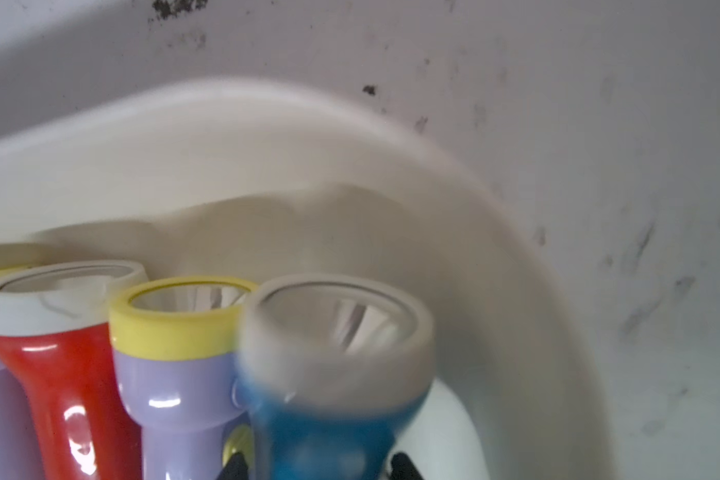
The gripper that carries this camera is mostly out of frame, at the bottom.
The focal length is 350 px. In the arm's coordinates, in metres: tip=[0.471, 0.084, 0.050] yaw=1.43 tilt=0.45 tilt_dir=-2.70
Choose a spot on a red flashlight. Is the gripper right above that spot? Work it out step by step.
Red flashlight: at (44, 307)
Spot straight below the gripper: (343, 410)
Offset right in the image ~ -0.078 m
Offset up in the image ~ 0.040 m
Image right, in the arm's axes = (cos(yaw), sin(yaw)) = (cos(1.43), sin(1.43)) = (0.140, 0.990)
Image up, in the arm's axes = (-sin(yaw), cos(yaw)) = (-0.990, 0.140)
Move = offset right * image right + offset up * image up = -0.078 * (0.140, 0.990) + 0.040 * (-0.990, 0.140) = (-0.051, -0.072) m
Target = tip + move = (0.471, 0.084) + (-0.051, -0.072) = (0.420, 0.012) m
Length of the move = sqrt((-0.051)**2 + (-0.072)**2) = 0.088 m
Lined up (within 0.02 m)? 0.088 >= 0.02, so no
